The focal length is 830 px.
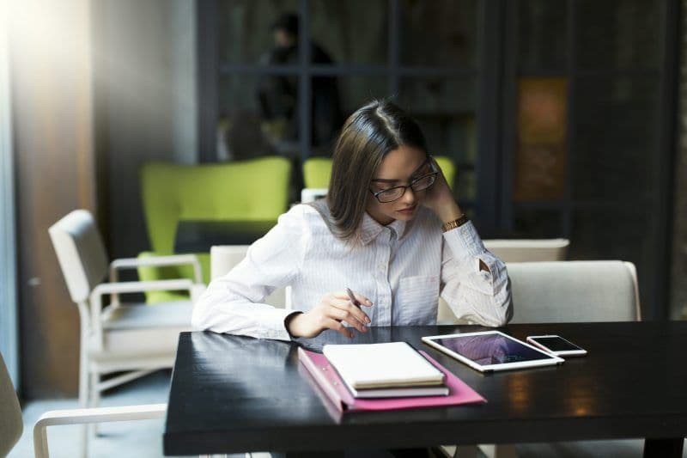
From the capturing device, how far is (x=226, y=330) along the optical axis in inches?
69.6

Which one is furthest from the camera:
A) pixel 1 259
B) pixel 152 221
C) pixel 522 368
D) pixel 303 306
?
pixel 152 221

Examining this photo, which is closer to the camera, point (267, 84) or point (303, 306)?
point (303, 306)

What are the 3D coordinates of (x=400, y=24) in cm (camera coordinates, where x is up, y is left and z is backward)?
(112, -31, -453)

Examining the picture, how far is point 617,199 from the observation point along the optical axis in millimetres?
4773

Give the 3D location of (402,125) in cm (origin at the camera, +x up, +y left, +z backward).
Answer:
(23, -13, -187)

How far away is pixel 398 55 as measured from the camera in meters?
4.54

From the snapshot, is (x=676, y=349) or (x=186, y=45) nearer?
(x=676, y=349)

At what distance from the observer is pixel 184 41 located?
15.2 ft

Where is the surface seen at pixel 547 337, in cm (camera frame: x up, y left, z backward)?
(-23, -43, -175)

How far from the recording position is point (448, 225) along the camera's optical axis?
6.64 ft

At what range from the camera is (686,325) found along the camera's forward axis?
1.95 metres

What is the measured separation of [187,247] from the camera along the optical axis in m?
3.24

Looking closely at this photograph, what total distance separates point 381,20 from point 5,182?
2156 mm

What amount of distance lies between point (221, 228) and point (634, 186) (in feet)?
8.27

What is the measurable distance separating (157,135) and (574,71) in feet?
7.74

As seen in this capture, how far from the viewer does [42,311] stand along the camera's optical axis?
3.60m

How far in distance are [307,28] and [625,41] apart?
70.8 inches

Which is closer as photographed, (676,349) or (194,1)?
(676,349)

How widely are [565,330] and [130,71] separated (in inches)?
133

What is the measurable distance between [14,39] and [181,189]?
3.77 feet

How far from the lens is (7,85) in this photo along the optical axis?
11.3 ft

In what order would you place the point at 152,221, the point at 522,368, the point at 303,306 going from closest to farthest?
the point at 522,368 < the point at 303,306 < the point at 152,221
